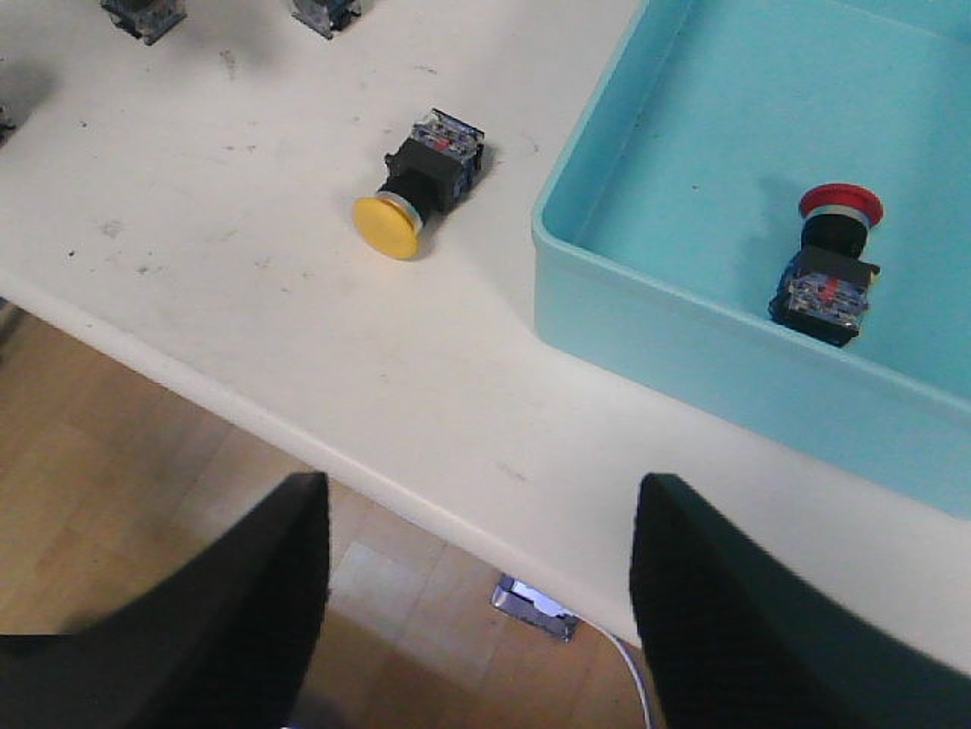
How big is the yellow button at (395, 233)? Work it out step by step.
True size: about 3.9 cm
Endpoints: (356, 203), (418, 251)
Apparent size = sqrt((418 - 356)^2 + (251 - 203)^2) = 78 px
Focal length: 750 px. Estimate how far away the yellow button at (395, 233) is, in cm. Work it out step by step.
Distance from the camera = focal length * true size / apparent size = 750 * 3.9 / 78 = 37.5 cm
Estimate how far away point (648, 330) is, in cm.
31.1
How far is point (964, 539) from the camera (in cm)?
34.4
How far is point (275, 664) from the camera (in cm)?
8.8
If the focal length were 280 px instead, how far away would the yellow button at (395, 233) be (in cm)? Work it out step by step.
Distance from the camera = focal length * true size / apparent size = 280 * 3.9 / 78 = 14.0 cm
